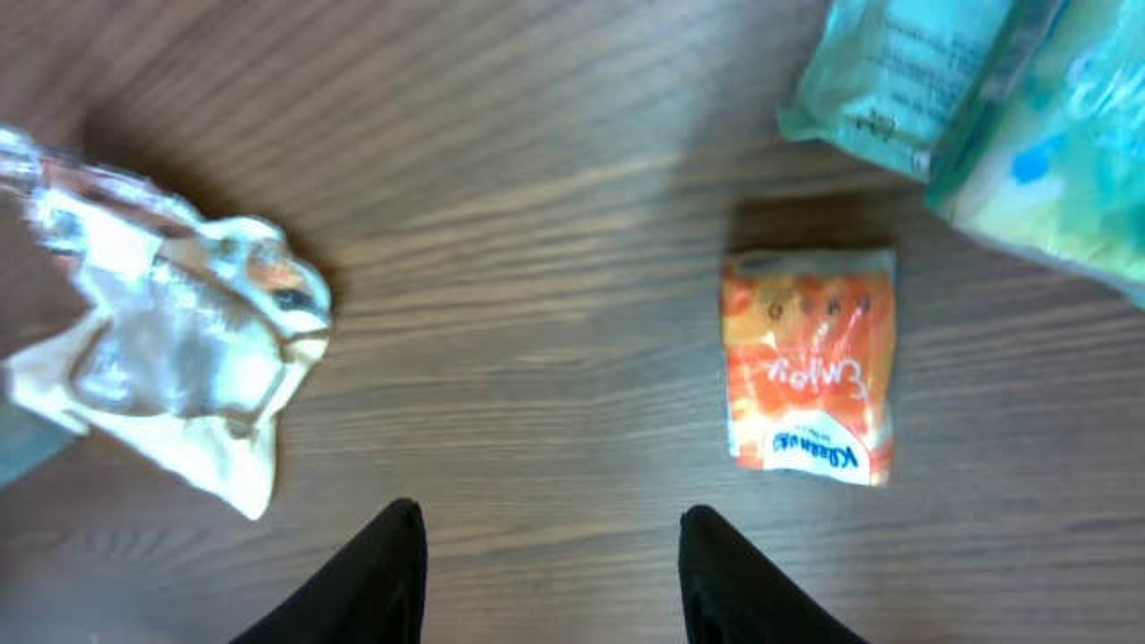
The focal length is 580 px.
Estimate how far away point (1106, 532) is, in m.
0.20
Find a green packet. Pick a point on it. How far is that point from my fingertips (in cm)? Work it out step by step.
Where the fingertips would meet: pixel (566, 532), depth ~ 9.5 cm
Green packet: pixel (900, 54), depth ~ 14.0 cm
Forward = object depth - fingertip depth = 14.0 - 9.5 = 4.5 cm
Right of the fingertips ~ 8.1 cm
Down from the fingertips ~ -9.9 cm
Distance = sqrt(forward**2 + right**2 + down**2) = sqrt(4.5**2 + 8.1**2 + (-9.9)**2) = 13.6 cm
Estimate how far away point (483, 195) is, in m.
0.22
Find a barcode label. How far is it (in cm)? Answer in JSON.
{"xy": [995, 83], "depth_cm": 12.4}
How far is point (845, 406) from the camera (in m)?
0.18
